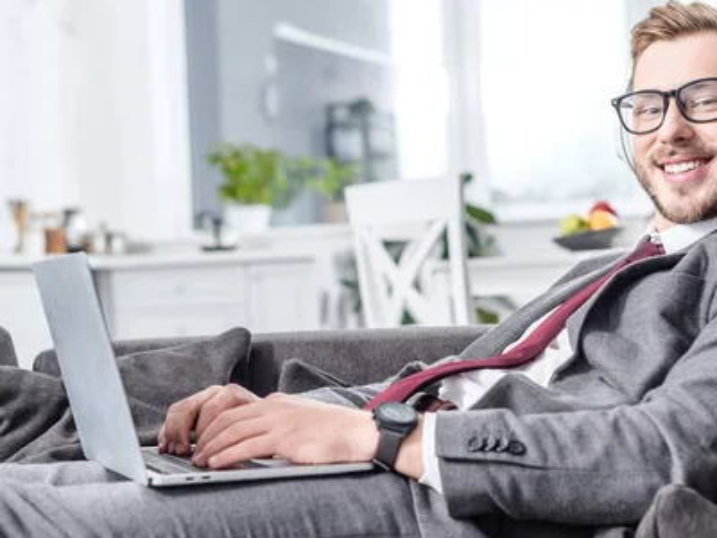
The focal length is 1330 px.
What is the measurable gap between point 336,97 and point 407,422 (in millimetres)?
4534

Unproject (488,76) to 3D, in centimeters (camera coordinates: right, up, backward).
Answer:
(55, 82, -562)

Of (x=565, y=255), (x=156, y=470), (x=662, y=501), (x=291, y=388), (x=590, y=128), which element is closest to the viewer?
(x=662, y=501)

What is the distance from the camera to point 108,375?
4.52 feet

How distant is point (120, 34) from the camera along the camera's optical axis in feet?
19.2

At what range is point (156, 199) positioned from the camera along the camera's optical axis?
5.83 m

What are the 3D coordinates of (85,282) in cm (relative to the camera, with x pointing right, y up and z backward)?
(-28, -1, -136)

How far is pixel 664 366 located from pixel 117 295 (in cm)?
387

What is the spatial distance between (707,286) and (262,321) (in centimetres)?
363

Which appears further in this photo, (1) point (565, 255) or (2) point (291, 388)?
(1) point (565, 255)

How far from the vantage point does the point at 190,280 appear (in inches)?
201

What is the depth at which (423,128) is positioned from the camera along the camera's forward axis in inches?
227

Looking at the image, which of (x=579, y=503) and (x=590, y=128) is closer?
(x=579, y=503)

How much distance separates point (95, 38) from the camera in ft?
19.3

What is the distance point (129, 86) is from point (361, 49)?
102 centimetres

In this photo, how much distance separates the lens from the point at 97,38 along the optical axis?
5871 millimetres

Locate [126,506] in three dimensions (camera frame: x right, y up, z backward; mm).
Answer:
(-237, -243, -1371)

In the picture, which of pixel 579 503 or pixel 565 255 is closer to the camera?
pixel 579 503

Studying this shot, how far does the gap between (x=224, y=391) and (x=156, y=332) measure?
3.45m

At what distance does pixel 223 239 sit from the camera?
214 inches

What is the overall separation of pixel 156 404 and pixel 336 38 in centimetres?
397

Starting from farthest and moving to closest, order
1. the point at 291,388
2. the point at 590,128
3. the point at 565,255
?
the point at 590,128 → the point at 565,255 → the point at 291,388

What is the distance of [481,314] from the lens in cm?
490
